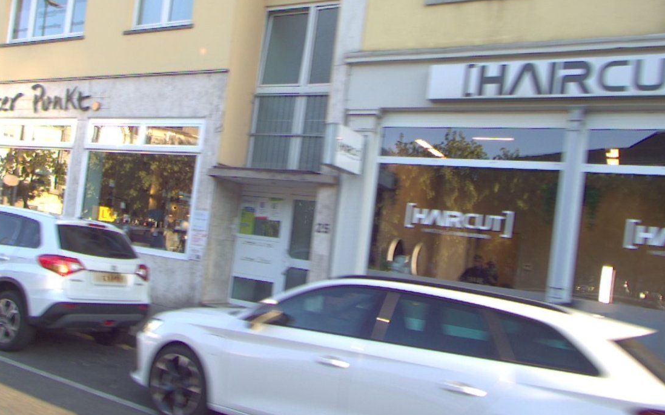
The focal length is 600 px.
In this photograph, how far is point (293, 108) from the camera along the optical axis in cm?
1121

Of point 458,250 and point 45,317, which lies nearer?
point 45,317

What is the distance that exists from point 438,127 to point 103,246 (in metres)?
5.17

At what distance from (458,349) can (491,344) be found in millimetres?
228

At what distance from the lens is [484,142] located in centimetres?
1099

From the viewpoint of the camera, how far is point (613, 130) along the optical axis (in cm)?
836

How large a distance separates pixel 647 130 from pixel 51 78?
38.4ft

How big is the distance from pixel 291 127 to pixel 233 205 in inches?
70.3

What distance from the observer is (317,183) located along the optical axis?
997 cm

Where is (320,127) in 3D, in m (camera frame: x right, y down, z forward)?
(-0.23, -1.39, 10.94)

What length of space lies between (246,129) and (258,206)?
1476 millimetres

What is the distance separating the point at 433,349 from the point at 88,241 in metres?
4.57

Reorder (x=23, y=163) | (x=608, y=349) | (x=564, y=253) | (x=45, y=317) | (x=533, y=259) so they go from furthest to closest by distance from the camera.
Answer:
1. (x=23, y=163)
2. (x=533, y=259)
3. (x=564, y=253)
4. (x=45, y=317)
5. (x=608, y=349)

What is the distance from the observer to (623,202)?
1269 cm

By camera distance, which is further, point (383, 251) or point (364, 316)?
point (383, 251)

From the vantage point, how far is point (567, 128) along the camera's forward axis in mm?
8565

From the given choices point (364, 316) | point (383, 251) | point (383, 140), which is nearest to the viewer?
point (364, 316)

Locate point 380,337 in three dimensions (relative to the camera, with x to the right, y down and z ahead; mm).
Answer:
(333, 880, 4198)

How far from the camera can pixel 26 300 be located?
6.36 m

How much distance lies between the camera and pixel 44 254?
641 cm

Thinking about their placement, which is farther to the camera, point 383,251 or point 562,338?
point 383,251

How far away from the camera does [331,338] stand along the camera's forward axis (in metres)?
4.32

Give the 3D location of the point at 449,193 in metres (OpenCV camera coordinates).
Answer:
(2.70, -0.30, 14.29)
